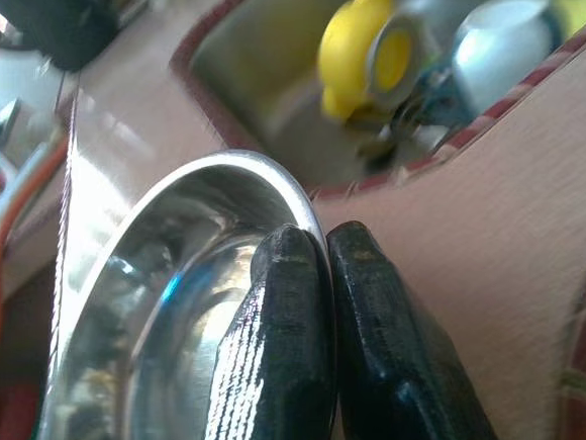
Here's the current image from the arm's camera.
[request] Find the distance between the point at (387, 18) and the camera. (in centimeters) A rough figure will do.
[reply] Around 39 cm.
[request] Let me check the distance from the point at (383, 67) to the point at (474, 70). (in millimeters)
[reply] Close to 126 mm.
